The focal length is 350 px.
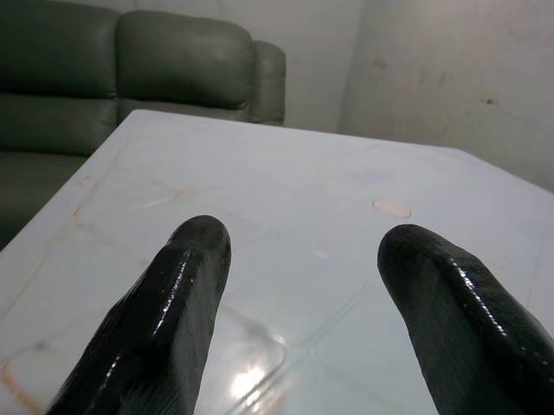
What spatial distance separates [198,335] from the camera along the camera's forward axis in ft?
0.24

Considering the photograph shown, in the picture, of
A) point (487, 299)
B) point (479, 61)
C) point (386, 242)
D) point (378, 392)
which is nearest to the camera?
point (487, 299)

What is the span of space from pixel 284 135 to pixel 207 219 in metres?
0.80

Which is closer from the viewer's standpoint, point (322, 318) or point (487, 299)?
point (487, 299)

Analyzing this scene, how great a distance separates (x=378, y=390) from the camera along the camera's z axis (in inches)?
8.47

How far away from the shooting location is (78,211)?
34.7 centimetres

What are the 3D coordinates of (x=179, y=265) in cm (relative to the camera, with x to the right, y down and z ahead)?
(-2.0, 1.2, 7.1)

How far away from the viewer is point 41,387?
185mm

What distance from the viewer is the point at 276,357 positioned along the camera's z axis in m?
0.23

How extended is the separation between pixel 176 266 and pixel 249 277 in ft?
0.75

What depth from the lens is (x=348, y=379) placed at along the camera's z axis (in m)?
0.22

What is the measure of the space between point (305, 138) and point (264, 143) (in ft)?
0.41

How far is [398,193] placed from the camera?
1.746 feet

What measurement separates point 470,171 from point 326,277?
24.07 inches

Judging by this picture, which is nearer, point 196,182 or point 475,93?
point 196,182

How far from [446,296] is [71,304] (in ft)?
0.81

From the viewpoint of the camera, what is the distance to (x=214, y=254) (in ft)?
0.28

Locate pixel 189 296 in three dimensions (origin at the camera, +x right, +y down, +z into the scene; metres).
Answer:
(-0.017, 0.017, 0.066)

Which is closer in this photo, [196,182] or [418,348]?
[418,348]

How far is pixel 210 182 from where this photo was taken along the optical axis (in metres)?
0.46

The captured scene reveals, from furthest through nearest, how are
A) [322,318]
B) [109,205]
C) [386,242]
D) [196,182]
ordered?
[196,182] → [109,205] → [322,318] → [386,242]

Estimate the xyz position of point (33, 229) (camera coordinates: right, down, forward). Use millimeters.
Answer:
(-218, 20, 309)

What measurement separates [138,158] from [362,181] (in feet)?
1.10
